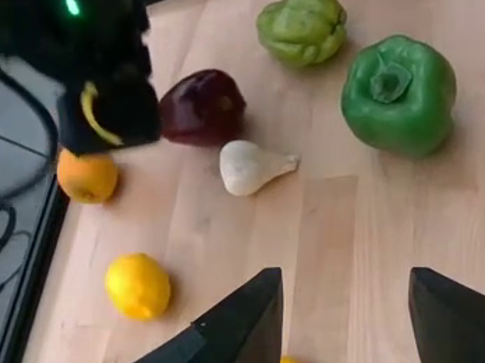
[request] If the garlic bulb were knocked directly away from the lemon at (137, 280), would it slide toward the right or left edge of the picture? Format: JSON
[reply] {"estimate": "right"}
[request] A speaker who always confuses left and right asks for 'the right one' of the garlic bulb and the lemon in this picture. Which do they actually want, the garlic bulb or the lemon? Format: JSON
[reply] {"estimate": "the lemon"}
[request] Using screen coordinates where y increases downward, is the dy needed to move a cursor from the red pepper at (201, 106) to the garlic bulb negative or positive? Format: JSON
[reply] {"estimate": "positive"}
